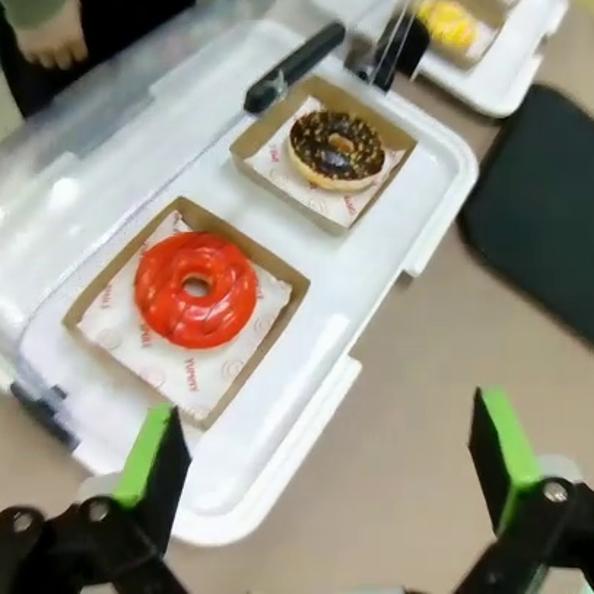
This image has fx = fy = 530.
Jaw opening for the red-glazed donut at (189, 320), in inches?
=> I'd say 3.6 inches.
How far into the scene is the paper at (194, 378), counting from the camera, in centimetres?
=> Roughly 38.4 centimetres.
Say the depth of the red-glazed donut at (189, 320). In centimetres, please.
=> Around 37.3 centimetres.
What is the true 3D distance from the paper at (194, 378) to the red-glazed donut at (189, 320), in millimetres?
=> Roughly 47 millimetres.
